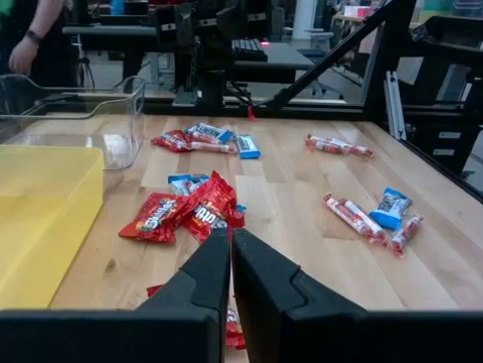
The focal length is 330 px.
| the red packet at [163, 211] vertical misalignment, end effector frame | Down 0.10 metres |
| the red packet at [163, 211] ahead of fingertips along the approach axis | 0.23 metres |
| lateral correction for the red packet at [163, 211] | Left |
